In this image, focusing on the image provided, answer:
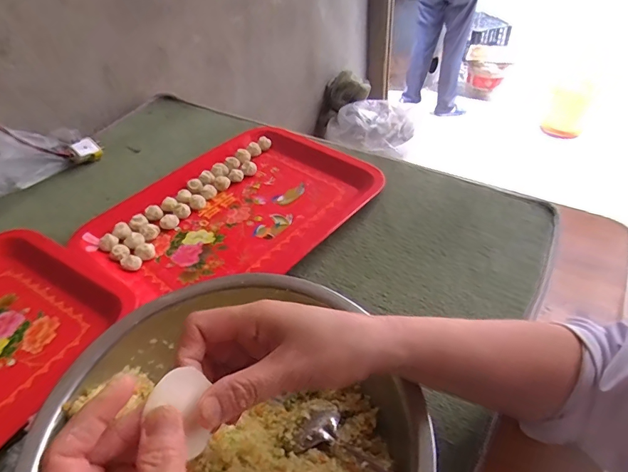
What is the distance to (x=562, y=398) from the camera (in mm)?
311

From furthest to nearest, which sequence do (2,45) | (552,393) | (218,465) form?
(2,45), (552,393), (218,465)

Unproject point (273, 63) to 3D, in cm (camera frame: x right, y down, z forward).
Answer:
(-11.7, -50.4, 121.3)

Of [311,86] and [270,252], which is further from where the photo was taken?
[311,86]

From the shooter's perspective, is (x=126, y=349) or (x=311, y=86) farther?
(x=311, y=86)

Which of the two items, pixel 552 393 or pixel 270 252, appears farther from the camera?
pixel 270 252

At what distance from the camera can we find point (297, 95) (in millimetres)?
1356

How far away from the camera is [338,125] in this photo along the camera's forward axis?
138.2 centimetres

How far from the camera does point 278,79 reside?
124.9 centimetres

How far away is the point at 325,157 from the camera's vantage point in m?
0.64

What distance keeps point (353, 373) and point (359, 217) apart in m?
0.33

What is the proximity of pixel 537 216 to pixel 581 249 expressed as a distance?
0.07m

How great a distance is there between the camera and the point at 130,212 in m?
0.56

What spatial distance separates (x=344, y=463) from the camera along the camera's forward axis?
0.30m

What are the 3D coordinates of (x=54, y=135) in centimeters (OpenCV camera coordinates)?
(-42.9, -16.6, 68.7)

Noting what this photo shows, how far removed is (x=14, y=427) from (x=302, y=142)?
1.646 feet

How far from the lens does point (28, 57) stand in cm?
65.5

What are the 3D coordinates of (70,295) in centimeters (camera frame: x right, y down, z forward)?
(-28.3, 6.9, 48.2)

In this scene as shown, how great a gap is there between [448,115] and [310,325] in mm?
2768

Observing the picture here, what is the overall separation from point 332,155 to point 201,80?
46.8 centimetres

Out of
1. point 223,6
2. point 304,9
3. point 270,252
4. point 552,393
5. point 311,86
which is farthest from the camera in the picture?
point 311,86

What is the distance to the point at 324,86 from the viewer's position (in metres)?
1.47

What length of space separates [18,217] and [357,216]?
488 mm
